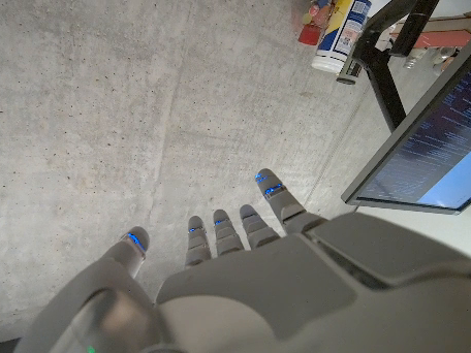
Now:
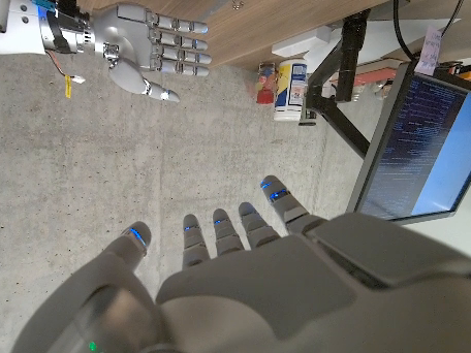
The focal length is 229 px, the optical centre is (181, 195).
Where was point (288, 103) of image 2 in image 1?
[333, 49]
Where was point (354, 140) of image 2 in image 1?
[391, 110]
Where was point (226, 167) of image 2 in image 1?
[244, 109]
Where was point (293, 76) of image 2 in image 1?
[351, 15]
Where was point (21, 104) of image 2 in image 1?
out of view
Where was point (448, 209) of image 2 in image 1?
[456, 207]
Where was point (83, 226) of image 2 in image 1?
[84, 132]
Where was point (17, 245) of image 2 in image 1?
[15, 134]
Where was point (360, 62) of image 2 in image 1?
[436, 15]
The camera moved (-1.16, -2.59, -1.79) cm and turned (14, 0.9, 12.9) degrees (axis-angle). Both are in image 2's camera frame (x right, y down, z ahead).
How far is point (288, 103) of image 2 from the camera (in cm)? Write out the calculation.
Same point in image 1: (333, 49)
Lens distortion: small, but non-square pixels can throw off triangulation
Estimated depth ≈ 93.1 cm
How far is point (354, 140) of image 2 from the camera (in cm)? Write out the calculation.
Same point in image 1: (391, 110)
Lens distortion: small, but non-square pixels can throw off triangulation
Estimated depth ≈ 77.1 cm
